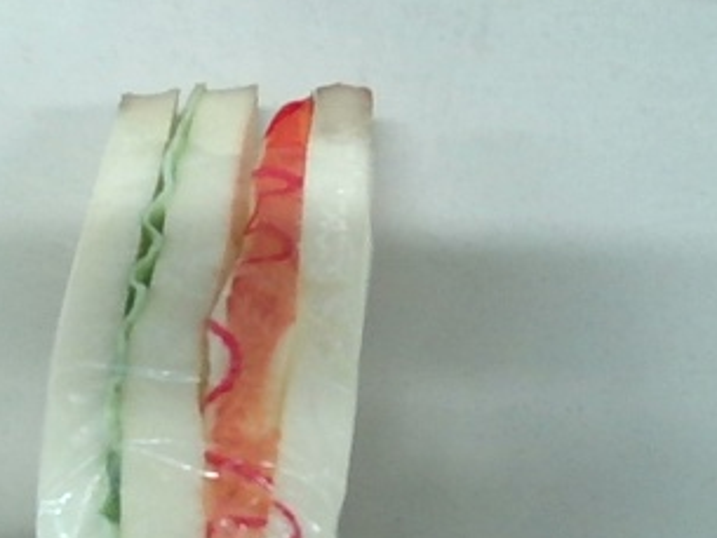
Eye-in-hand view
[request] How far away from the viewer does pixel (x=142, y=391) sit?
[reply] 12.5 centimetres
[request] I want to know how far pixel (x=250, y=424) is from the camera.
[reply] 12.5 centimetres
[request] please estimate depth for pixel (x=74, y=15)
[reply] 19.1 centimetres
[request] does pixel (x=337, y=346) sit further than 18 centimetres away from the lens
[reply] nope
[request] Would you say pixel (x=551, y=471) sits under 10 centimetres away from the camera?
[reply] nope
